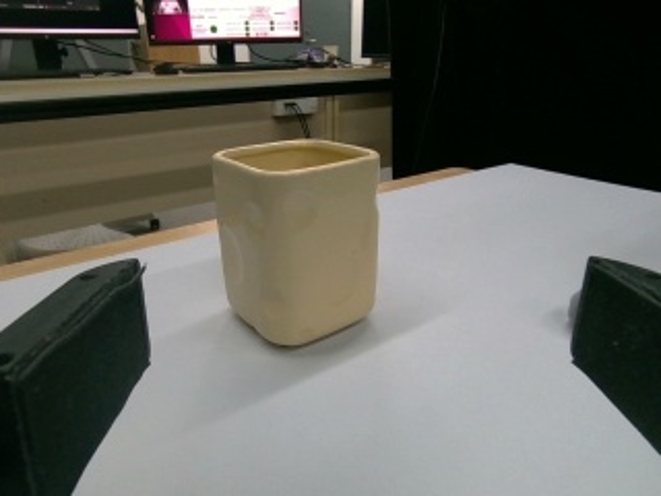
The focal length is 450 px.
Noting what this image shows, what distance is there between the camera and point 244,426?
0.702 ft

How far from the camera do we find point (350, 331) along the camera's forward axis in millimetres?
289

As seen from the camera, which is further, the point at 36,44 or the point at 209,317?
the point at 36,44

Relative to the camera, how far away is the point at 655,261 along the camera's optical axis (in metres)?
0.384

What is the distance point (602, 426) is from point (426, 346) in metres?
0.095

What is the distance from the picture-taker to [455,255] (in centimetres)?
40.0

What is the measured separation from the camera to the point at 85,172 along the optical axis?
1.298 meters

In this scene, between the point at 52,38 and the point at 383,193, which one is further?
the point at 52,38

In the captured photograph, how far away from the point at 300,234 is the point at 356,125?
1.625 metres

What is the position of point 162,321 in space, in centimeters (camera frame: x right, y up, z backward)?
(-11.6, -5.0, -30.3)

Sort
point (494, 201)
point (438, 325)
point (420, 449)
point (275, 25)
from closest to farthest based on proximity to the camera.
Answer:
point (420, 449) < point (438, 325) < point (494, 201) < point (275, 25)

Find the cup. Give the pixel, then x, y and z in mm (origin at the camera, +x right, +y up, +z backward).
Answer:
[298,242], at (-17, 3, -239)

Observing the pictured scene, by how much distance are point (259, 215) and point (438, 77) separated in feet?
4.781

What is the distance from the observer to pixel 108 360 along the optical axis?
75mm

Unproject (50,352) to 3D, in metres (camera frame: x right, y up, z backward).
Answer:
(-0.038, -0.014, -0.059)

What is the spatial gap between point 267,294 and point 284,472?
0.095 m

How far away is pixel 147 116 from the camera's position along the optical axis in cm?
134.5

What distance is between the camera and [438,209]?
1.702 ft
